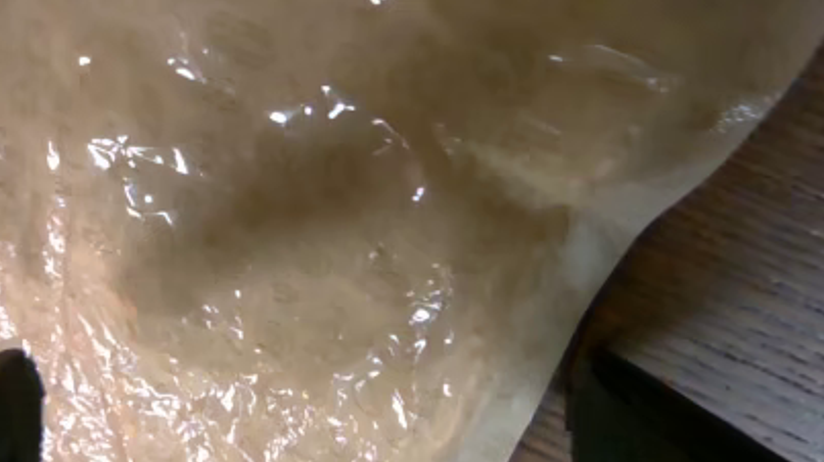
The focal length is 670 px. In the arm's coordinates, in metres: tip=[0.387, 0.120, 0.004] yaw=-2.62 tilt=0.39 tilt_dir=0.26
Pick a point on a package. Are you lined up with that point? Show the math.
Package: at (262, 66)
Spot straight below the gripper: (348, 354)
Offset right in the picture: about -0.013 m
Offset up in the picture: about 0.044 m
Picture right, in the arm's axes = (cos(yaw), sin(yaw)) = (cos(-2.62), sin(-2.62)) = (-0.867, -0.498)
Picture up, in the arm's axes = (-sin(yaw), cos(yaw)) = (0.498, -0.867)
Move = offset right * picture right + offset up * picture up = -0.013 * (-0.867, -0.498) + 0.044 * (0.498, -0.867) = (0.033, -0.032) m
New position = tip + move = (0.387, 0.120) + (0.033, -0.032) = (0.420, 0.088) m
Distance to move = sqrt(0.033^2 + (-0.032)^2) = 0.046 m
Lined up (within 0.02 m)? 0.046 >= 0.02, so no
